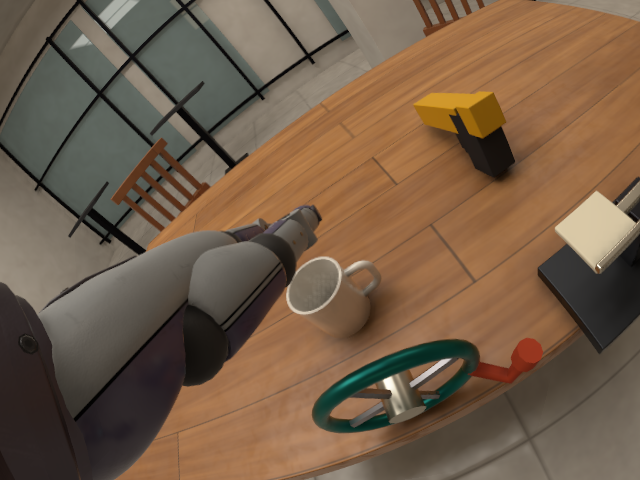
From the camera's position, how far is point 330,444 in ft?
1.12

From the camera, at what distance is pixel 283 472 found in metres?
0.34

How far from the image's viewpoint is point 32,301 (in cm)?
306.0

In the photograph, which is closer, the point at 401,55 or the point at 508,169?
the point at 508,169

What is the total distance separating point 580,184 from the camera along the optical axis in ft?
1.11

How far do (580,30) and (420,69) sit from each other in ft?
1.72

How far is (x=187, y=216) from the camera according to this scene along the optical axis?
3.711 ft

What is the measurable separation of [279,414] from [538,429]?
0.89 metres

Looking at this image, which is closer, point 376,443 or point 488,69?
point 376,443

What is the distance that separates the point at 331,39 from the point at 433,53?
12.259 ft

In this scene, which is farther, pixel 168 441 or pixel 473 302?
pixel 168 441

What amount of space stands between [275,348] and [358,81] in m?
0.92

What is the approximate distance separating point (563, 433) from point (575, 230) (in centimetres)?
94.9

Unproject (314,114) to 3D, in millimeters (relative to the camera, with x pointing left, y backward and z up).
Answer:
(19, -1018, 434)

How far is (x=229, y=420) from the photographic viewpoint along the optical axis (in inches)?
17.60

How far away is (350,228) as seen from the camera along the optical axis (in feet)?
1.86

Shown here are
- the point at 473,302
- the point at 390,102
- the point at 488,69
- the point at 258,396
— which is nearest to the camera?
the point at 473,302

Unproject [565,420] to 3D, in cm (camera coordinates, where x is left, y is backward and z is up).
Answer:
(-78.3, -65.6, -57.6)

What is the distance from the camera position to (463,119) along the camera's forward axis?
396 millimetres

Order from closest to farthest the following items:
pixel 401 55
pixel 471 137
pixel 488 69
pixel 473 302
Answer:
pixel 473 302, pixel 471 137, pixel 488 69, pixel 401 55

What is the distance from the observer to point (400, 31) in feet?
7.23

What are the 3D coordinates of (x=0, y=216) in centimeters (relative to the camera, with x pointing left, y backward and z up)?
(497.5, -301.2, 36.6)

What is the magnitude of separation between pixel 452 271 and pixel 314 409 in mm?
268
